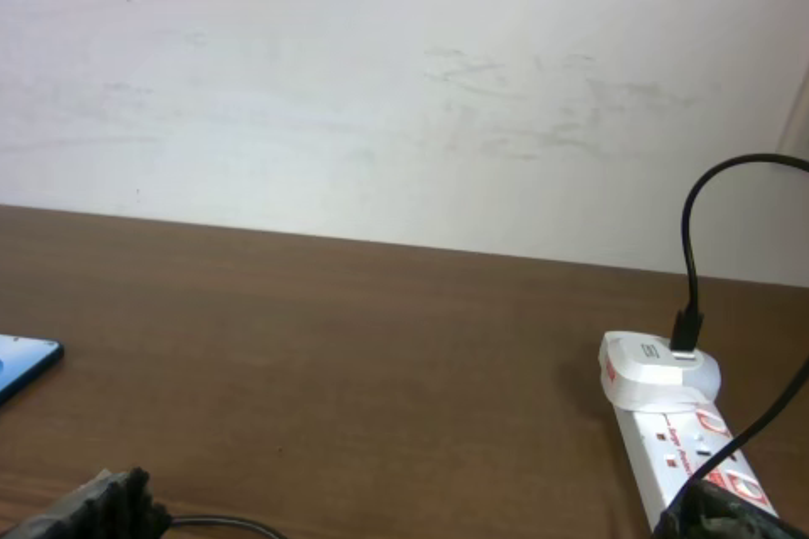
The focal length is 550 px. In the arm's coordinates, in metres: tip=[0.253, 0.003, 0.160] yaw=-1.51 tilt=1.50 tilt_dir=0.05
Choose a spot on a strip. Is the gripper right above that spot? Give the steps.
Strip: at (678, 430)
Going straight down, the gripper lands: below the image
Error right in the image ≈ 0.172 m
Error up in the image ≈ 0.197 m
Image right, in the arm's axes = (cos(yaw), sin(yaw)) = (cos(-1.51), sin(-1.51)) = (0.061, -0.998)
Image up, in the arm's axes = (-sin(yaw), cos(yaw)) = (0.998, 0.061)
Move = error right · image right + error up · image up = 0.172 · (0.061, -0.998) + 0.197 · (0.998, 0.061) = (0.207, -0.160) m
Goal = tip + move = (0.253, 0.003) + (0.207, -0.160) = (0.460, -0.157) m
Distance to move = √(0.207² + (-0.160)²) = 0.262 m
Lined up (within 0.02 m)? 0.262 ≥ 0.02, so no
